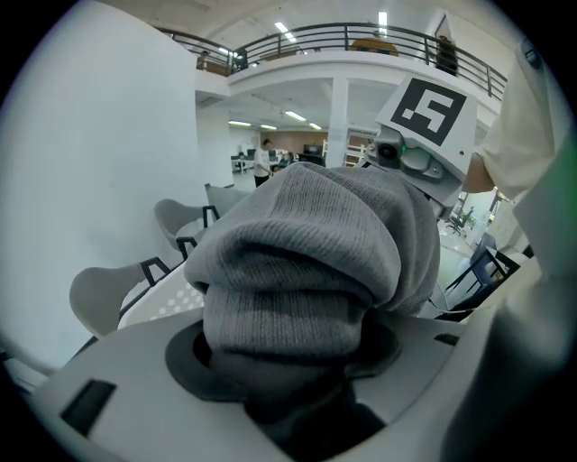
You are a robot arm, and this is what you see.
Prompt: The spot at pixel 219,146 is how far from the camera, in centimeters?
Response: The depth is 387.5 cm.

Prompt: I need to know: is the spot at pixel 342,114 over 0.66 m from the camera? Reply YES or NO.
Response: YES

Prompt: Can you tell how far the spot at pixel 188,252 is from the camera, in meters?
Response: Looks like 0.830 m.

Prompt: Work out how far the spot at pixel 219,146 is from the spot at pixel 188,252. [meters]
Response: Around 4.574 m, point to point.

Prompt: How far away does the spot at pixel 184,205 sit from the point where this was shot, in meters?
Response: Maybe 0.988 m.

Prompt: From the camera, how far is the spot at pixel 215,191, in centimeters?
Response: Close to 363.1 cm.

